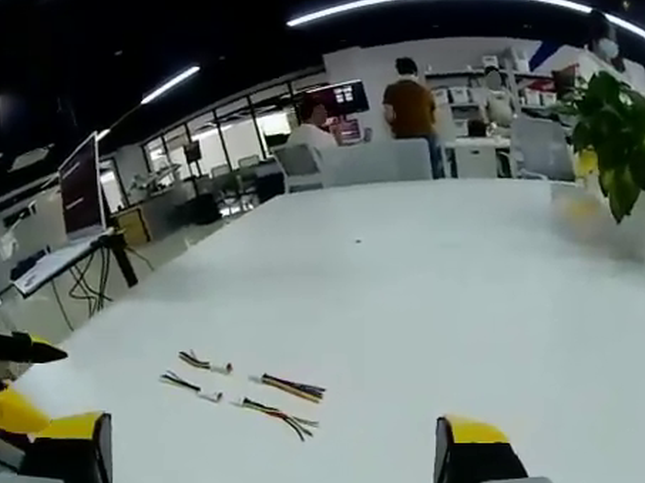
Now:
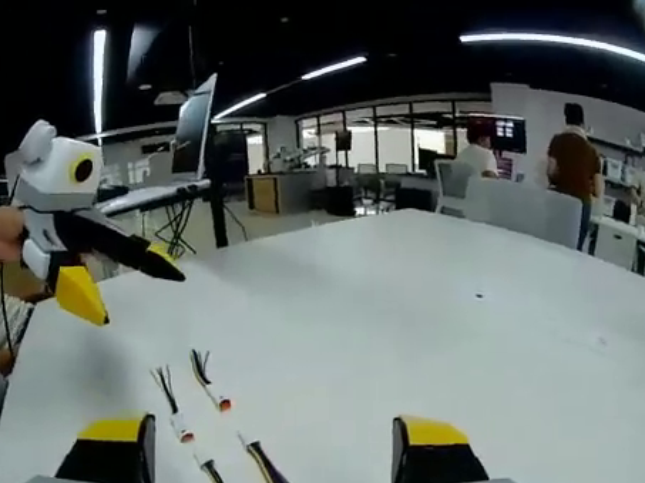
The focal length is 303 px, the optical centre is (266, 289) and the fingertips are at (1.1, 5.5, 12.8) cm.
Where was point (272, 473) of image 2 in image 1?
[288, 384]
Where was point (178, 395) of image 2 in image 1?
[192, 380]
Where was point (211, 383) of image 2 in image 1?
[209, 363]
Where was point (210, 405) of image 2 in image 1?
[217, 375]
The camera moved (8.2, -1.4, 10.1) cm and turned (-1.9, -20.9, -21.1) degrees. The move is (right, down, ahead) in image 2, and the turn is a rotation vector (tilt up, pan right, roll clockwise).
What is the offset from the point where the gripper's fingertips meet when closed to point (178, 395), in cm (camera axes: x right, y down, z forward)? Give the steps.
In image 1: (192, 380)
Lens distortion: small
With the camera's turn undone = (192, 380) rotated by (1.9, 20.9, 21.1) degrees = (277, 355)
Disparity in x = 277 - 178 = 99 px
Pixels from centre = 277 - 266 = 11 px
Depth = (focal length * move right - pixels from centre * move ahead) / disparity = (303 * 8.2 - 11 * 10.1) / 99 = (2484.6 - 111.1) / 99 = 2373.5 / 99 = 24.0 cm
Right of the camera ~ -7.5 cm
Down from the camera ~ 9.0 cm
Offset = (right, down, depth) - fingertips = (-7.5, 9.0, 24.0) - (1.1, 5.5, 12.8) = (-8.6, 3.5, 11.2) cm
Between the fingers? no
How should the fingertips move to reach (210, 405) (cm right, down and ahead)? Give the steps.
In image 1: (217, 375)
Lens distortion: small
With the camera's turn undone = (217, 375) rotated by (1.9, 20.9, 21.1) degrees = (301, 361)
Disparity in x = 301 - 210 = 91 px
Pixels from centre = 301 - 266 = 35 px
Depth = (focal length * move right - pixels from centre * move ahead) / disparity = (303 * 8.2 - 35 * 10.1) / 91 = (2484.6 - 353.5) / 91 = 2131.1 / 91 = 23.4 cm
Right of the camera ~ -4.7 cm
Down from the camera ~ 9.6 cm
Offset = (right, down, depth) - fingertips = (-4.7, 9.6, 23.4) - (1.1, 5.5, 12.8) = (-5.8, 4.1, 10.6) cm
Between the fingers? no
